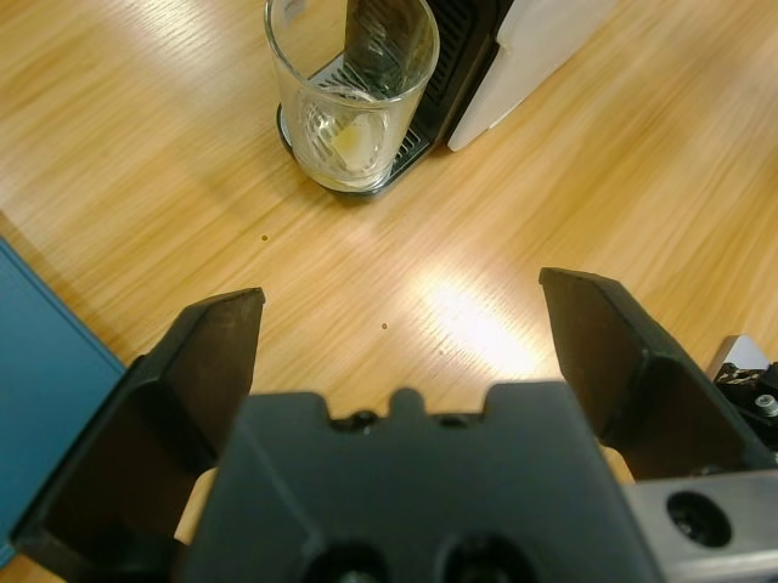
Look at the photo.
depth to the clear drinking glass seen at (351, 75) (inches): 9.2
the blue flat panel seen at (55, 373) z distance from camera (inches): 7.8
